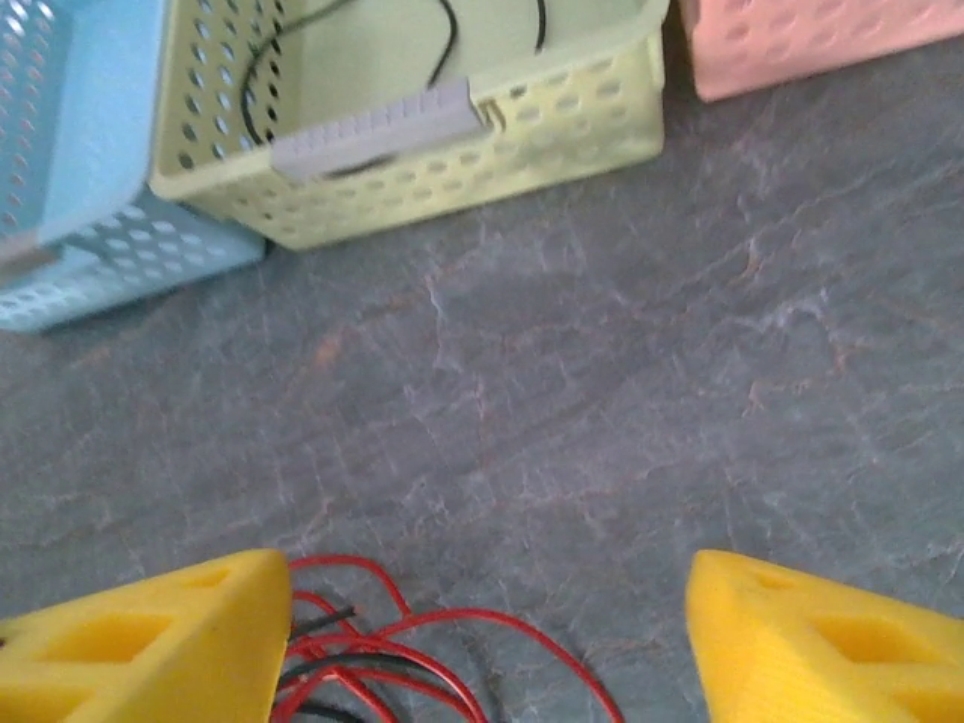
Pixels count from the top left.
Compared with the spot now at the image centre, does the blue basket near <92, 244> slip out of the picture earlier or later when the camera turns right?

Earlier.

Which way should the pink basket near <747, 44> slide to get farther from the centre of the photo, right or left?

Right.

